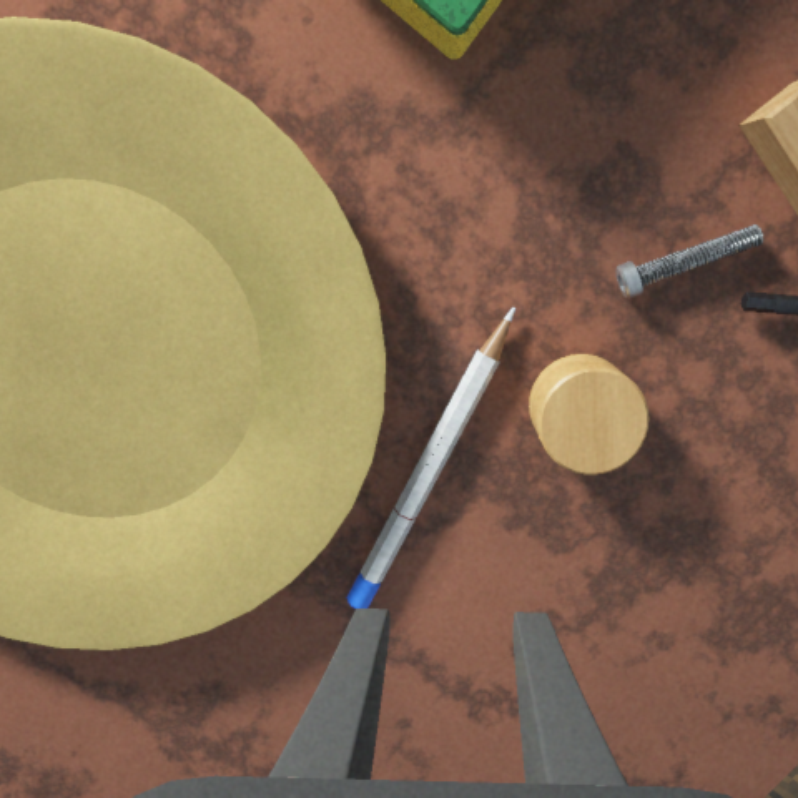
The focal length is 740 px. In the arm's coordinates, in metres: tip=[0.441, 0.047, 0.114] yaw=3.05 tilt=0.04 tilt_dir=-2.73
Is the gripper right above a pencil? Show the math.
Pencil: at (429, 466)
Spot straight below the gripper: (443, 438)
Offset right in the image ~ -0.005 m
Offset up in the image ~ -0.011 m
Image right, in the arm's axes = (cos(yaw), sin(yaw)) = (cos(3.05), sin(3.05)) = (-0.996, 0.091)
Image up, in the arm's axes = (-sin(yaw), cos(yaw)) = (-0.091, -0.996)
Move = offset right * image right + offset up * image up = -0.005 * (-0.996, 0.091) + (-0.011) * (-0.091, -0.996) = (0.006, 0.011) m
New position = tip + move = (0.441, 0.047) + (0.006, 0.011) = (0.447, 0.058) m
Length of the move = sqrt(0.006**2 + 0.011**2) = 0.013 m
Lined up (within 0.02 m)? 0.013 < 0.02, so yes
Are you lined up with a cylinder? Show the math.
Cylinder: at (587, 414)
Spot straight below the gripper: (443, 438)
Offset right in the image ~ 0.049 m
Offset up in the image ~ 0.016 m
Image right, in the arm's axes = (cos(yaw), sin(yaw)) = (cos(3.05), sin(3.05)) = (-0.996, 0.091)
Image up, in the arm's axes = (-sin(yaw), cos(yaw)) = (-0.091, -0.996)
Move = offset right * image right + offset up * image up = 0.049 * (-0.996, 0.091) + 0.016 * (-0.091, -0.996) = (-0.050, -0.011) m
New position = tip + move = (0.441, 0.047) + (-0.050, -0.011) = (0.391, 0.036) m
Length of the move = sqrt((-0.050)**2 + (-0.011)**2) = 0.051 m
Lined up (within 0.02 m)? 0.051 >= 0.02, so no
